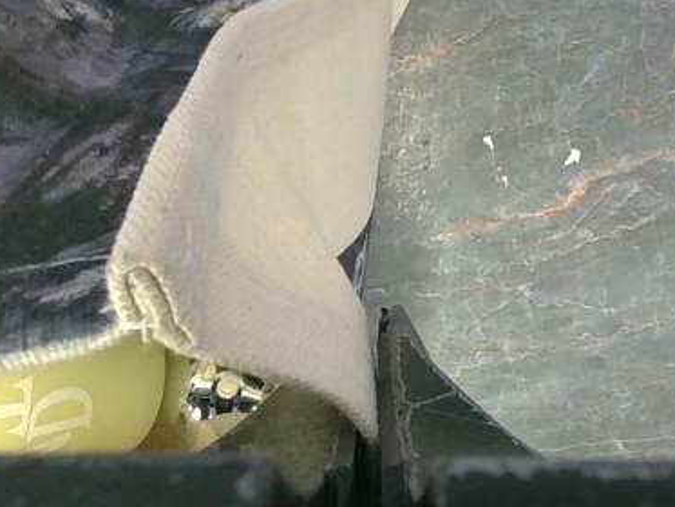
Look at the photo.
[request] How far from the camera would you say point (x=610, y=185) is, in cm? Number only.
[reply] 38.3
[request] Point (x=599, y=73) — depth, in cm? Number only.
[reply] 35.6
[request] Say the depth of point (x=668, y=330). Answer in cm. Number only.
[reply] 42.5
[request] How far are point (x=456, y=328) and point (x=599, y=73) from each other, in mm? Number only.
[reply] 169
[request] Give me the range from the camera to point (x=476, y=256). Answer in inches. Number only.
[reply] 16.0
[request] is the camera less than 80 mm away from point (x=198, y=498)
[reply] yep
